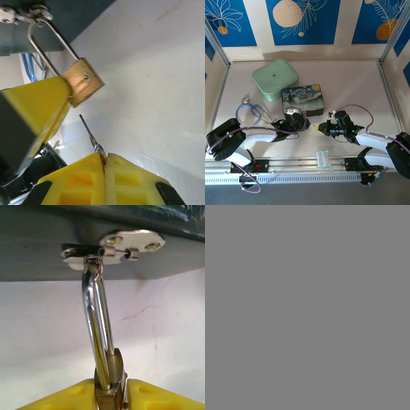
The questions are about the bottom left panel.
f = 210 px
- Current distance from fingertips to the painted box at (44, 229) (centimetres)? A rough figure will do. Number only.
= 7
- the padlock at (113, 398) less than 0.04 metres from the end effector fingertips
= Yes
